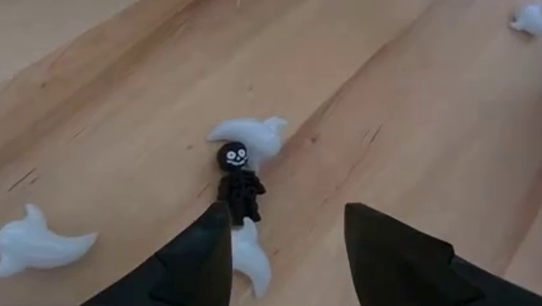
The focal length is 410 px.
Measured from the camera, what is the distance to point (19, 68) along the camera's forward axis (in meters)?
0.16

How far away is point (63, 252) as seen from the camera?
0.14 m

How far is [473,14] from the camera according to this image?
0.27 metres

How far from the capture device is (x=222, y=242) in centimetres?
8.1

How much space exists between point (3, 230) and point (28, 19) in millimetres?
85

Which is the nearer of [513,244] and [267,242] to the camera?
[267,242]

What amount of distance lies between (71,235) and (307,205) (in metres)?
0.10

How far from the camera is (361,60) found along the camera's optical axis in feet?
0.74

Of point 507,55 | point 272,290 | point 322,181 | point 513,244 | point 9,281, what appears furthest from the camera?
point 507,55

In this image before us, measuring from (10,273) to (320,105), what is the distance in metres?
0.15

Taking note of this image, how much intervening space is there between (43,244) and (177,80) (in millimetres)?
85

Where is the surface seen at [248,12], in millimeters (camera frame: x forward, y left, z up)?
(204, 12, 71)

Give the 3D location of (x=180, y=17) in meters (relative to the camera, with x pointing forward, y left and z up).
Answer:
(0.188, 0.043, 0.063)

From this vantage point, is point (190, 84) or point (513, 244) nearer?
point (190, 84)

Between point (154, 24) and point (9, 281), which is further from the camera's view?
point (154, 24)

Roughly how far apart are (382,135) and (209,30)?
10.5 cm

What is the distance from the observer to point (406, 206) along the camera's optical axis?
216 mm

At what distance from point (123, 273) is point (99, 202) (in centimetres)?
2.9

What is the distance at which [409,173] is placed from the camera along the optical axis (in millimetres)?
221

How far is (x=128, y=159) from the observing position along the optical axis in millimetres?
166

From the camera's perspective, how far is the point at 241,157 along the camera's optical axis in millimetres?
173

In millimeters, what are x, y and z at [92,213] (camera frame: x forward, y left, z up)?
(156, 69, -23)

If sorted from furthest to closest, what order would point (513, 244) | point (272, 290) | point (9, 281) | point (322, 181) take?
point (513, 244), point (322, 181), point (272, 290), point (9, 281)
